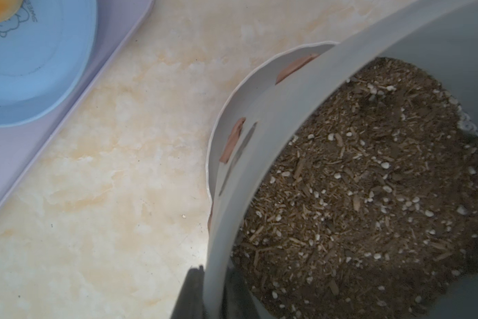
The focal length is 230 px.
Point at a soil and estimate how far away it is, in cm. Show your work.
Location: (372, 213)
Endpoints: (273, 314), (469, 118)
Size in pixels = √((469 - 273)² + (314 - 118)²) = 277 px
Real size ≈ 15.5 cm
Distance = focal length × real size / size in pixels = 230 × 15.5 / 277 = 12.9 cm
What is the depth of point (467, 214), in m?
0.134
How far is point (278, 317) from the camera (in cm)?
14.1
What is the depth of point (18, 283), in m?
0.265
